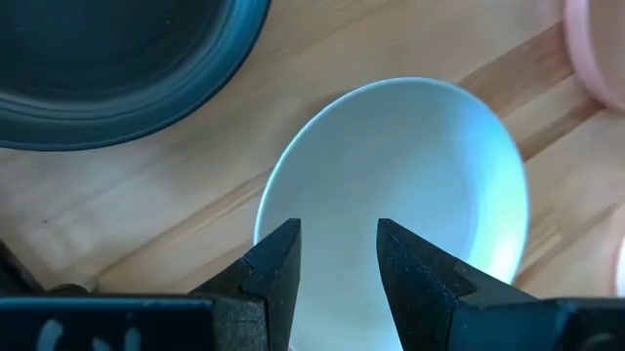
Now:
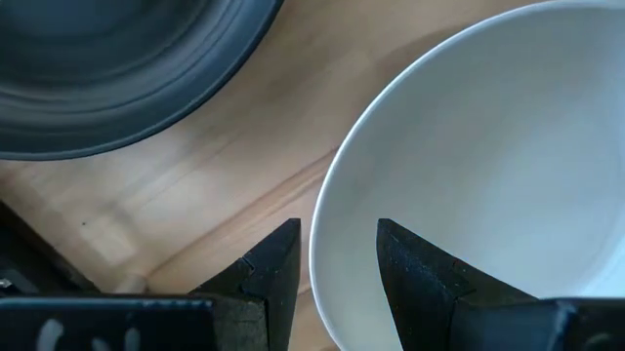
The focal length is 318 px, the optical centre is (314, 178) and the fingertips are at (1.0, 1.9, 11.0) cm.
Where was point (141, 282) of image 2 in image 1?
[91, 281]
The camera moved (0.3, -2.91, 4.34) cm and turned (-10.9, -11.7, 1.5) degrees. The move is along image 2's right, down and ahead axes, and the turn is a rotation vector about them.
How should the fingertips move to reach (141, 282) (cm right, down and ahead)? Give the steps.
In image 1: (91, 281)
Lens distortion: small
Corrected for the turn = (91, 281) rotated by (10.9, 11.7, -1.5) degrees = (185, 214)
Disparity in y = 214 − 282 = -68 px
Pixels from centre = 214 − 178 = 36 px
Depth = (focal length × move down − pixels from centre × move ahead) ÷ disparity = (318 × (-2.91) − 36 × 4.34) ÷ (-68) = (-925.38 − 156.24) ÷ (-68) = -1081.62 ÷ (-68) = 15.9 cm
Right of the camera ≈ -8.8 cm
Down from the camera ≈ 5.3 cm
Offset = (right, down, depth) − fingertips = (-8.8, 5.3, 15.9) − (1.0, 1.9, 11.0) = (-9.8, 3.4, 4.9) cm
Would closing now pinch that exact spot? no
